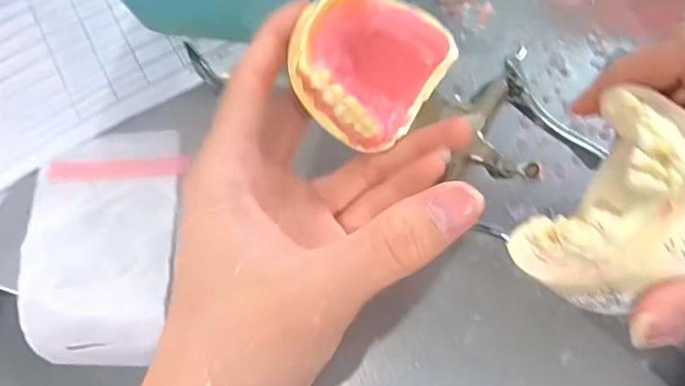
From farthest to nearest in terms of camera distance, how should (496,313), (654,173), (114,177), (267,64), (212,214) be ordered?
(114,177) > (496,313) > (267,64) > (212,214) > (654,173)

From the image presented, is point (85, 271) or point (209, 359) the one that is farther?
point (85, 271)

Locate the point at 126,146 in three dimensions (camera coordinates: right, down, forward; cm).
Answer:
(-11.5, -2.5, 27.9)

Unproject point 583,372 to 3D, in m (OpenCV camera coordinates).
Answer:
(0.108, 0.079, 0.238)

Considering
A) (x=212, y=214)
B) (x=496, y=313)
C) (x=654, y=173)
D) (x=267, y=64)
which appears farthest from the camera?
(x=496, y=313)

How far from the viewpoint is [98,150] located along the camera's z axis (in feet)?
0.91

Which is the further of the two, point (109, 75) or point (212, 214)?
point (109, 75)

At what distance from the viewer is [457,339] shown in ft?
0.80

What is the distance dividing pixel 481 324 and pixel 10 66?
29.2 centimetres

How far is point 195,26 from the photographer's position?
0.944 ft

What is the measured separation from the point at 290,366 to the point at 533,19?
23.7 cm

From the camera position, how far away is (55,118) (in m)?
0.28

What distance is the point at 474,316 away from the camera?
0.25 metres

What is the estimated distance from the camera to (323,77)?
18.4cm

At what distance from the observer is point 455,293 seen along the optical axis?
24.9 cm

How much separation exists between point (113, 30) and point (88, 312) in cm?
15.7

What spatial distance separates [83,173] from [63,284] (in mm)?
56

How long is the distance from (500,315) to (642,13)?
19.0 cm

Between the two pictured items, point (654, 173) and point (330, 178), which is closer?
point (654, 173)

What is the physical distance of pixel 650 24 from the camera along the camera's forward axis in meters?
0.28

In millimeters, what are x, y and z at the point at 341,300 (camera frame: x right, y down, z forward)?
(0, 30, 149)

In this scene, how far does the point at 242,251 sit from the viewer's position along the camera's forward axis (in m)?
0.17

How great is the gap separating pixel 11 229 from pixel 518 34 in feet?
0.95
